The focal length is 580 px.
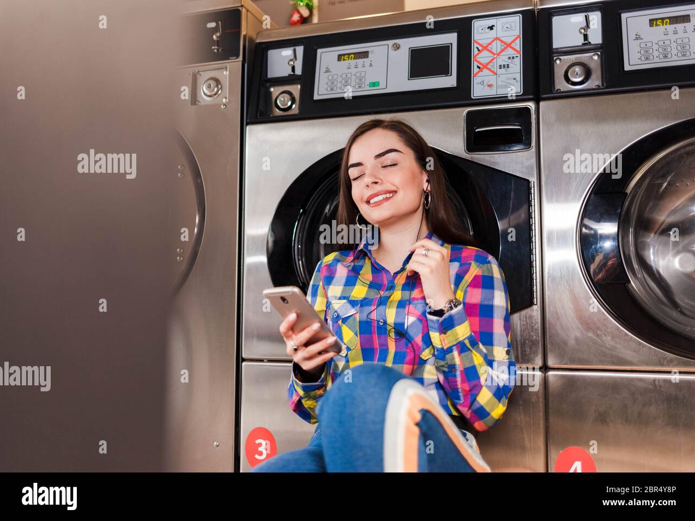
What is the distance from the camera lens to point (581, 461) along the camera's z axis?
115cm

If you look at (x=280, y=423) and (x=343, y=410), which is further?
(x=280, y=423)

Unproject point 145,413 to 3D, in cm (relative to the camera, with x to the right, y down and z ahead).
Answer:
(-42, 32, 121)

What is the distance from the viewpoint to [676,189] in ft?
3.71

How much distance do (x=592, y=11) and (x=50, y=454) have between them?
53.0 inches

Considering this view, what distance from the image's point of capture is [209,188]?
144 centimetres

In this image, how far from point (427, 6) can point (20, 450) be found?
52.5 inches

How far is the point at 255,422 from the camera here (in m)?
1.37

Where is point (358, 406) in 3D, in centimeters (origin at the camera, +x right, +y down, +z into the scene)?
(1, 18, 71)

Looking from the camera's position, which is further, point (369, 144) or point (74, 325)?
point (369, 144)

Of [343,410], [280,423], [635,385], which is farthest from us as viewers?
[280,423]

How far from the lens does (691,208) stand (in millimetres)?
1116

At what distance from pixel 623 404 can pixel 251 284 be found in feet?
2.76

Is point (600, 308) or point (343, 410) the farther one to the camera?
point (600, 308)

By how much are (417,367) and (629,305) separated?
44 cm

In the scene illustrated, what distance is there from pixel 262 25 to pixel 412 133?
0.60 m

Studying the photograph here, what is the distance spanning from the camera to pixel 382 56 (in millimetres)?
1364

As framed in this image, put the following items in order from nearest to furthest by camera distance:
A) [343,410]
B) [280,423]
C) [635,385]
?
[343,410] < [635,385] < [280,423]

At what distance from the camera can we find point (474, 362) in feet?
3.26

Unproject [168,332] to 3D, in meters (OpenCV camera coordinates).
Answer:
(-0.43, 0.17, 1.41)

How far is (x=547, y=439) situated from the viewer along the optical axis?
3.87ft

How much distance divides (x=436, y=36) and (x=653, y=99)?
0.48 metres

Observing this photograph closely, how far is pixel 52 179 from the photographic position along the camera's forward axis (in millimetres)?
754
